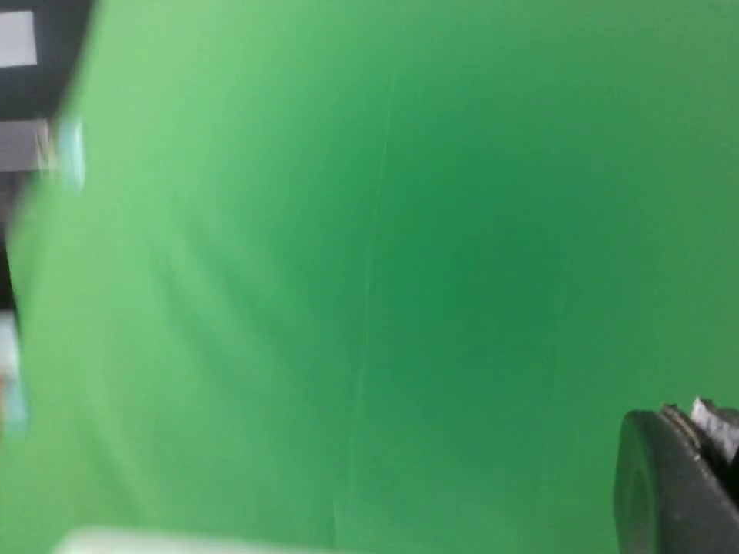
Verify: the spot at (397,124) has smaller depth from the camera than the spot at (687,297).
No.
Verify: the spot at (559,118) has smaller depth from the camera than the spot at (254,105).
Yes.
Verify: the spot at (657,184) has smaller depth from the camera than the spot at (405,180).
Yes.
